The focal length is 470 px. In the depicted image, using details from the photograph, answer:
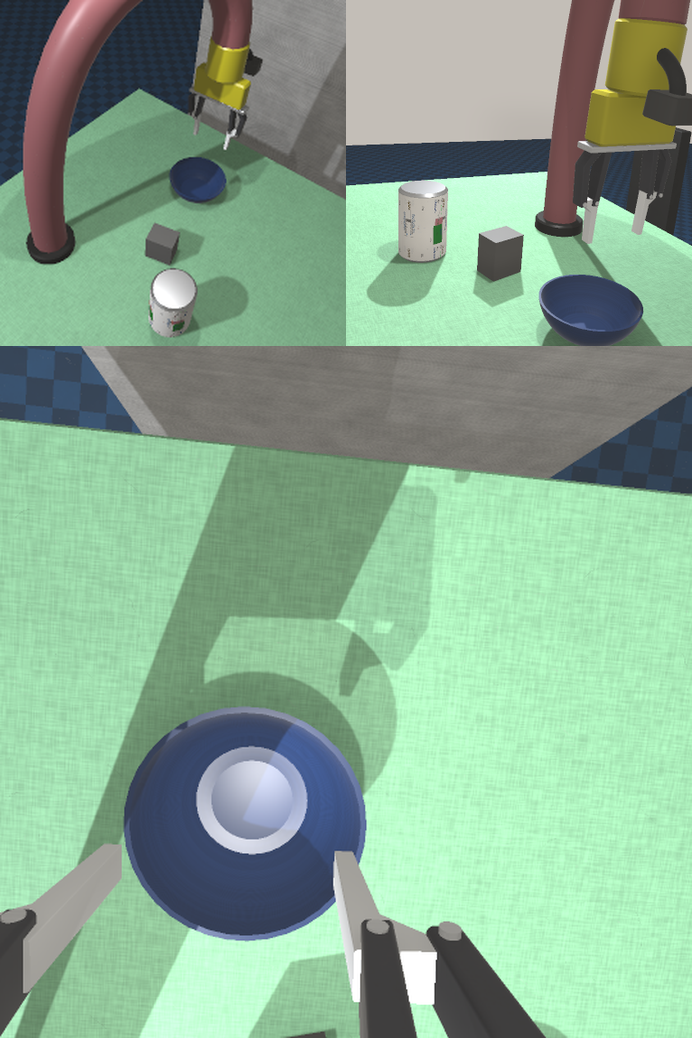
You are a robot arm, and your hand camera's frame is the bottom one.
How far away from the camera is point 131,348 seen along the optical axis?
669mm

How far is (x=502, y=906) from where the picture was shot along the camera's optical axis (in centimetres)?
30.3

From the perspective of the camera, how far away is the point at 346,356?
670 mm

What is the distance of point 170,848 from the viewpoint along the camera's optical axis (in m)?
0.25

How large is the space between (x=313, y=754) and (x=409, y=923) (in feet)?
0.42

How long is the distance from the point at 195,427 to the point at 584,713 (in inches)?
37.04

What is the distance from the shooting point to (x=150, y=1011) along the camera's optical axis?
283 millimetres

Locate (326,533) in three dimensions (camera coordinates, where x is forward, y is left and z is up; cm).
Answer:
(26.6, 1.2, 9.0)

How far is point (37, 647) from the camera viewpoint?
0.829ft

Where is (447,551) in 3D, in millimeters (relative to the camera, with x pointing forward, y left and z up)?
(276, -58, 81)

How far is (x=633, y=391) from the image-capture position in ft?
2.40

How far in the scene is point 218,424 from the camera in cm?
90.1

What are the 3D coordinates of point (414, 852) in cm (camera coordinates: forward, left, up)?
(29.2, -4.1, -9.9)

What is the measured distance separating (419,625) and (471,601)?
0.108ft

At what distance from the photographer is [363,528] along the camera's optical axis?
269mm

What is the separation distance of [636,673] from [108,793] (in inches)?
12.71

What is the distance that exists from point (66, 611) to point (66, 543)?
0.125ft
